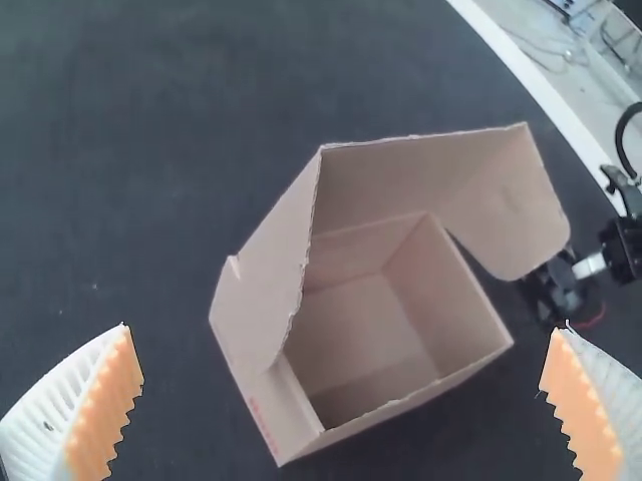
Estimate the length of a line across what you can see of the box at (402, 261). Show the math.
True size ≈ 25.5 cm
Opposite edges: (219, 343), (554, 194)
Size in the image = √((554 - 219)² + (343 - 194)²) = 367 px
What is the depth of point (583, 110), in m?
3.265
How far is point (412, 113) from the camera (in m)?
0.678
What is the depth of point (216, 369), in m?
0.391
